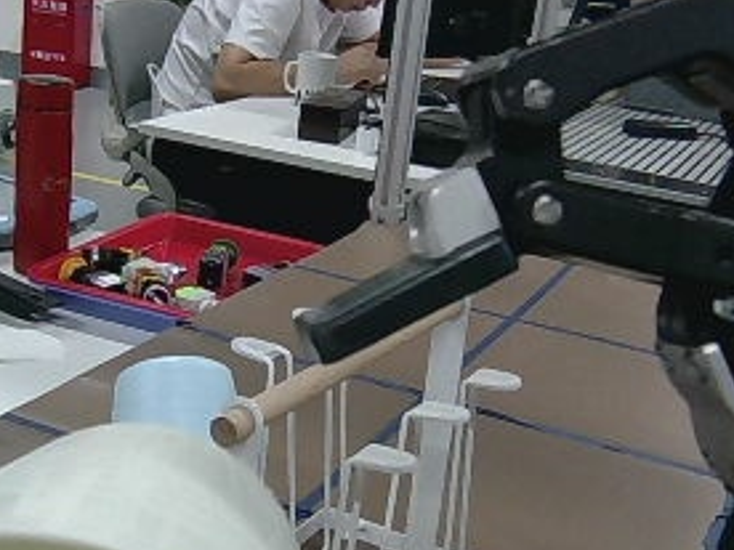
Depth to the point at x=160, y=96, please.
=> Depth: 269.5 cm.
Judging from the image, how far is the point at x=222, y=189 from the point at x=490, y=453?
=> Roughly 142.5 cm in a straight line.
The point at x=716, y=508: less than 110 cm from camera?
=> Yes
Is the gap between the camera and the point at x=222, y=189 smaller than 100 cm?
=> No
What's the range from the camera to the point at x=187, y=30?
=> That's 268.8 cm.
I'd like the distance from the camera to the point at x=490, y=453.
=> 91.4 cm from the camera.
